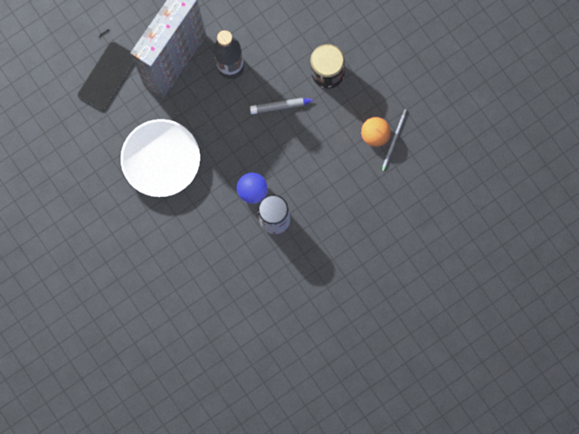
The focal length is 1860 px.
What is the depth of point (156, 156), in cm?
413.4
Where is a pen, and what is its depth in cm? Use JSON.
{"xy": [394, 139], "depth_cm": 412.3}
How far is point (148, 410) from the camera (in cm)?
403.4
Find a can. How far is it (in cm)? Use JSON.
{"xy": [327, 66], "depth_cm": 405.2}
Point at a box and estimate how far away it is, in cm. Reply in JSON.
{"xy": [168, 44], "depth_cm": 392.6}
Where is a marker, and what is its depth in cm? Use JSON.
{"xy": [280, 105], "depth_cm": 413.4}
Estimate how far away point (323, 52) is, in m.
4.058
